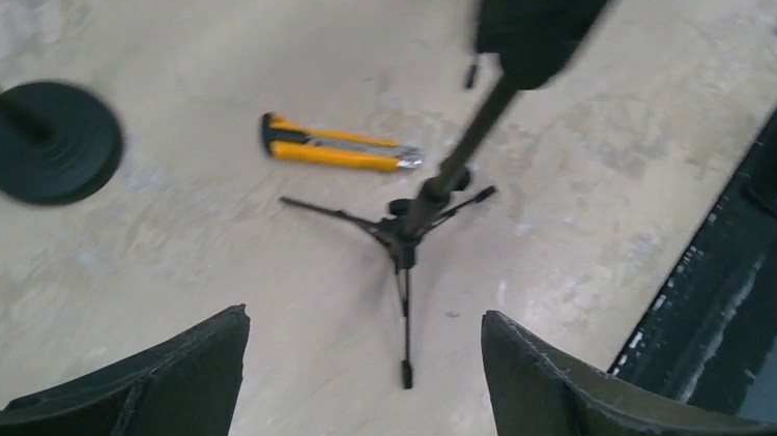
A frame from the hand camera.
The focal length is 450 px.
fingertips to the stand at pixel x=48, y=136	35.5 centimetres
